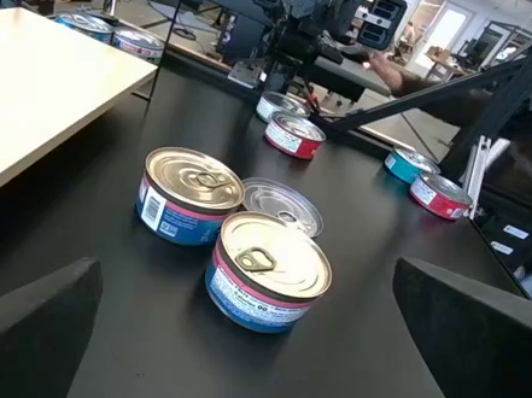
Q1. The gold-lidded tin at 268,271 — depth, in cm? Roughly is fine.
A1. 27

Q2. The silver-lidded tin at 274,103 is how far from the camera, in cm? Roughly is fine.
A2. 64

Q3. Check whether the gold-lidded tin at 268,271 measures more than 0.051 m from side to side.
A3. Yes

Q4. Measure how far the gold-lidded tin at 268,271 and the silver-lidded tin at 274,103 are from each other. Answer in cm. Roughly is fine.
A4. 43

